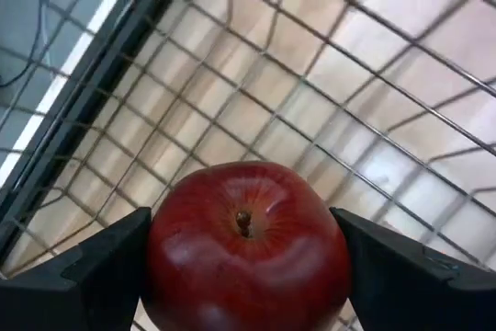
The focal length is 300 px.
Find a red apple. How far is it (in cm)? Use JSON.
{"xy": [249, 261], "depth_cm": 7.8}
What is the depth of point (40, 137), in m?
0.193
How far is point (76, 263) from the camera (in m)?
0.066
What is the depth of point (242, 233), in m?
0.089
